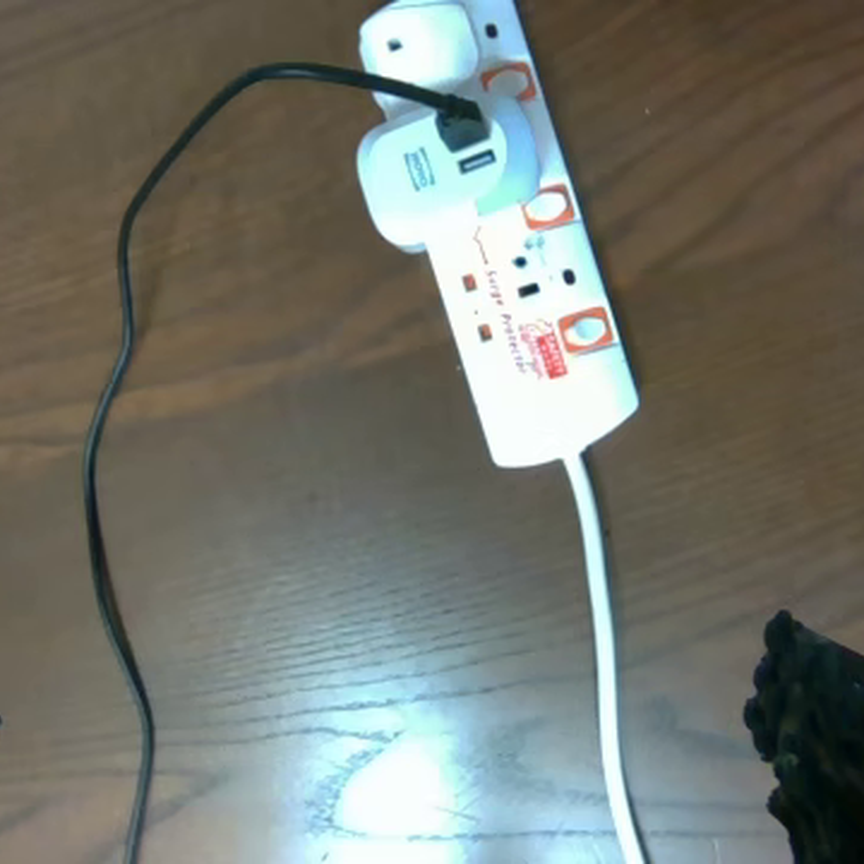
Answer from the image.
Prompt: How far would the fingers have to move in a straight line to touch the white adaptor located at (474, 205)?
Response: 243mm.

